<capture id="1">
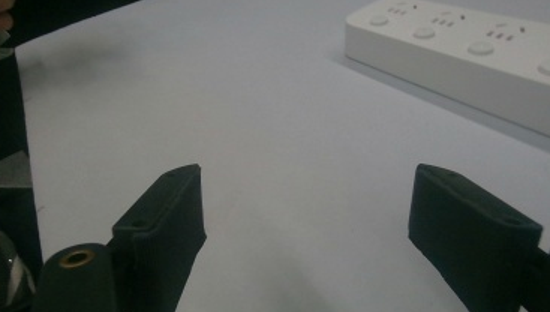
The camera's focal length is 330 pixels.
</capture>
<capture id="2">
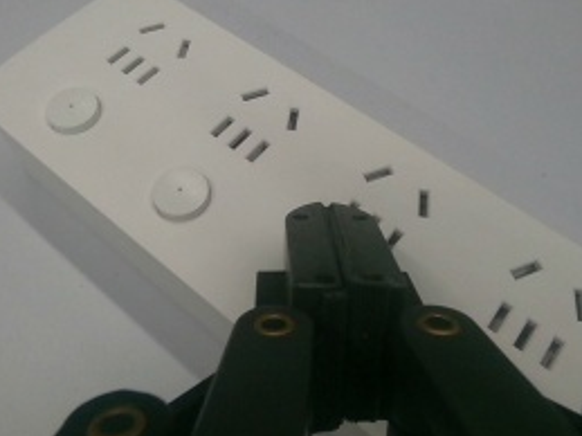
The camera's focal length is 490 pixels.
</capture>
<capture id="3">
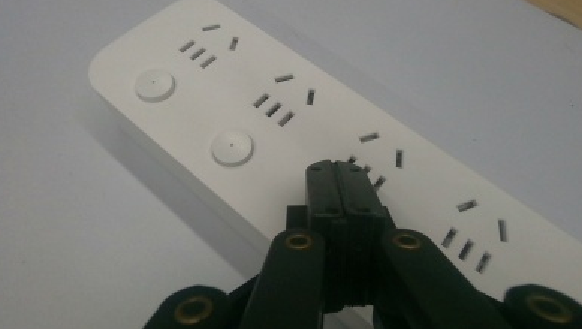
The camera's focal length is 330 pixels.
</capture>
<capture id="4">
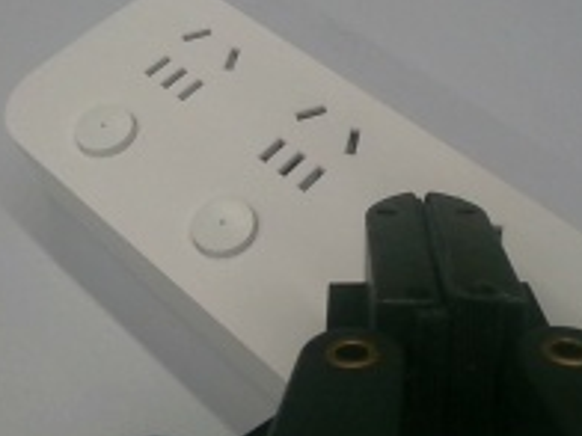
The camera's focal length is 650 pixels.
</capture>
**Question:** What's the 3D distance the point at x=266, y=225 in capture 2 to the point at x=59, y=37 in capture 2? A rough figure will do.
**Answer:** 9 cm

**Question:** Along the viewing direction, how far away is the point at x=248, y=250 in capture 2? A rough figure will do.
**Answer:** 12 cm

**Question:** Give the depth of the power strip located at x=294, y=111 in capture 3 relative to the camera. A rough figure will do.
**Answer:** 12 cm

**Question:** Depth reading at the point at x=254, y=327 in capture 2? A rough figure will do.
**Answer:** 7 cm

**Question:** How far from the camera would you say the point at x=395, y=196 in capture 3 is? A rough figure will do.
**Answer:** 11 cm

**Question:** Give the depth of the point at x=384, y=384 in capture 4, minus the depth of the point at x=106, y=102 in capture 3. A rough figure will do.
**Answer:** -6 cm

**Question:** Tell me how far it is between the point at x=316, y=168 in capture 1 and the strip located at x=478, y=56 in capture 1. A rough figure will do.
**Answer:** 12 cm

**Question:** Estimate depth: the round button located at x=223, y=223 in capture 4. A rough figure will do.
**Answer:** 15 cm

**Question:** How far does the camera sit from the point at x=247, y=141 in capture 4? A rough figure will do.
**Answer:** 16 cm

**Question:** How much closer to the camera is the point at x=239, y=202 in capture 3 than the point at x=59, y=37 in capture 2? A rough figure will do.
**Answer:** 4 cm

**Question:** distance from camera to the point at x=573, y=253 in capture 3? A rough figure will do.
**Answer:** 11 cm

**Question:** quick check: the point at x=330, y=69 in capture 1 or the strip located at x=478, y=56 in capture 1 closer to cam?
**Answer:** the strip located at x=478, y=56 in capture 1

